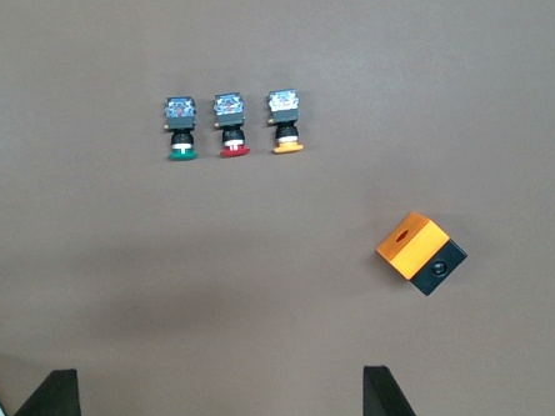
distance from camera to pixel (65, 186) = 64.1 cm
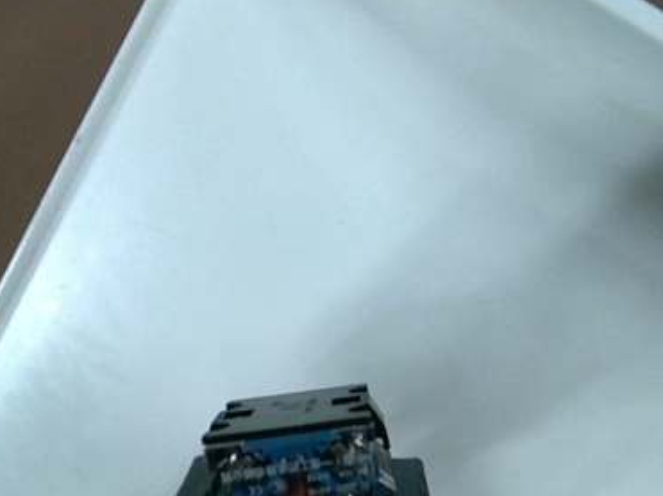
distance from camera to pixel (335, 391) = 16.6 cm
